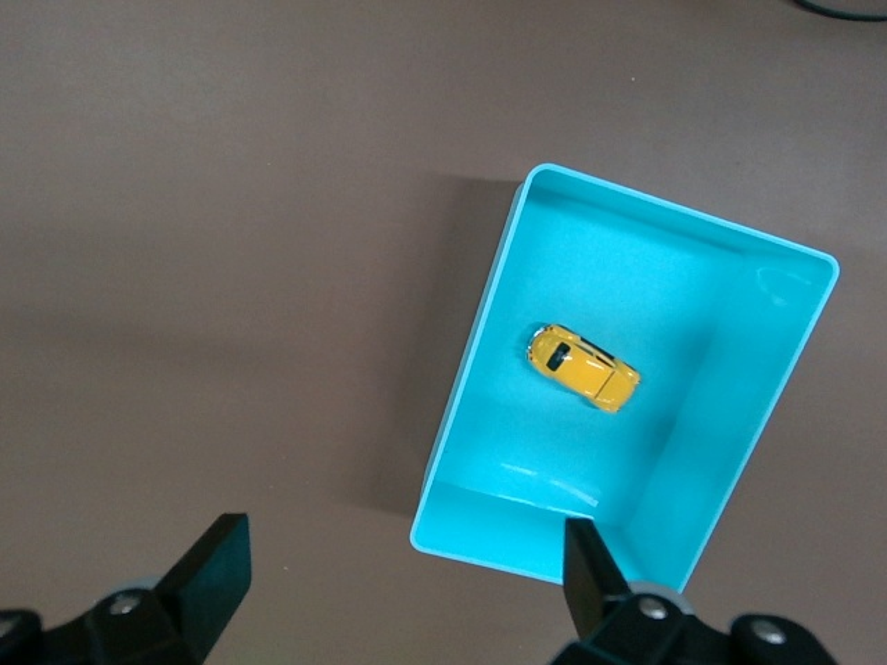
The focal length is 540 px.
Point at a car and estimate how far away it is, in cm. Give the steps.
Pixel: (582, 366)
Edge pixels: (534, 338), (630, 396)
Size in pixels = sqrt((630 - 534)**2 + (396 - 338)**2) = 112 px
Real size ~ 10.3 cm
Depth = focal length * real size / size in pixels = 540 * 10.3 / 112 = 49.7 cm
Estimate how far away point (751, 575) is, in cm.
57.9
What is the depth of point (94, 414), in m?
0.517
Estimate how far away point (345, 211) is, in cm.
47.0
